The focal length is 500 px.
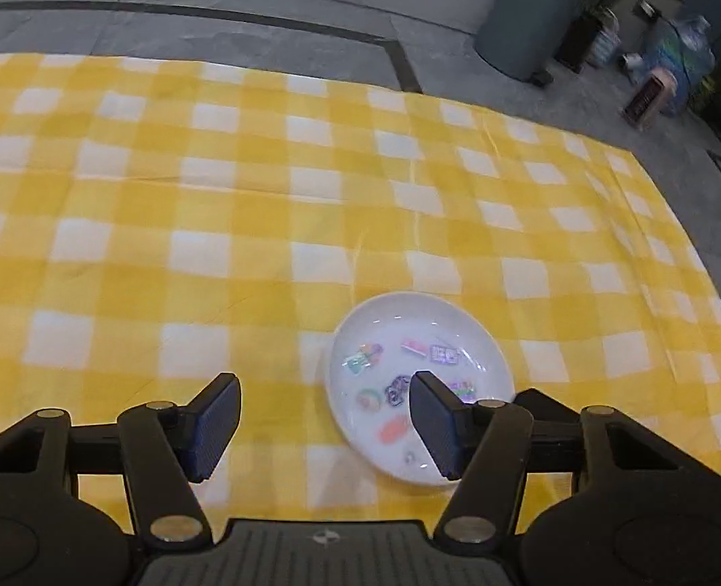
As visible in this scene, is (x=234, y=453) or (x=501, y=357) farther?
(x=501, y=357)

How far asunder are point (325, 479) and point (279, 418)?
0.03m

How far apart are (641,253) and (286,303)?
0.962 feet

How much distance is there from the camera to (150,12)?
1.03 m

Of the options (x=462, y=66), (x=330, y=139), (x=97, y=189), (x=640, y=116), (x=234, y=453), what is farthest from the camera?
(x=640, y=116)

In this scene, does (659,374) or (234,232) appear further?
(659,374)

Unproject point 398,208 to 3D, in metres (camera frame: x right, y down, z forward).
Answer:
(0.022, -0.050, 0.292)

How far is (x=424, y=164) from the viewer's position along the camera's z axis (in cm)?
32.4

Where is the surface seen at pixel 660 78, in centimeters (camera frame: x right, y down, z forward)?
(105.8, -71.6, 139.5)

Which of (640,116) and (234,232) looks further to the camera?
(640,116)

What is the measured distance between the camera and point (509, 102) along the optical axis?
1282mm

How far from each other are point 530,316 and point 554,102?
1357mm

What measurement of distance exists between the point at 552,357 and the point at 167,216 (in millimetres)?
221

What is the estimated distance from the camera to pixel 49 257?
20.2 centimetres

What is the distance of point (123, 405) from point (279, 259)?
105 mm

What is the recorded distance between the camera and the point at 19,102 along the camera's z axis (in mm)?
244

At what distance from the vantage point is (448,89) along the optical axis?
120.4cm

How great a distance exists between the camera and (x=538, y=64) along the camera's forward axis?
137.2 centimetres

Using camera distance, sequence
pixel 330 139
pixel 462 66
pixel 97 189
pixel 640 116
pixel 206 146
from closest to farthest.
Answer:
pixel 97 189 → pixel 206 146 → pixel 330 139 → pixel 462 66 → pixel 640 116

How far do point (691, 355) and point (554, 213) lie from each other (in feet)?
0.51

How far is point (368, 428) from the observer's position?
20.9 cm

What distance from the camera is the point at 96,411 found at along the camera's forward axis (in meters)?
0.17

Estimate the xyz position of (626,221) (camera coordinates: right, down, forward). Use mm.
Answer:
(225, -56, 376)
